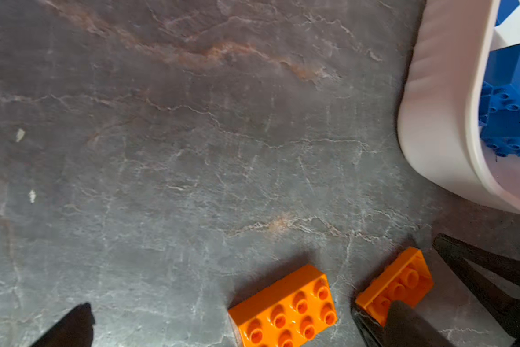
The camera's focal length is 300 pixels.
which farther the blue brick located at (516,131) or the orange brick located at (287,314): the blue brick
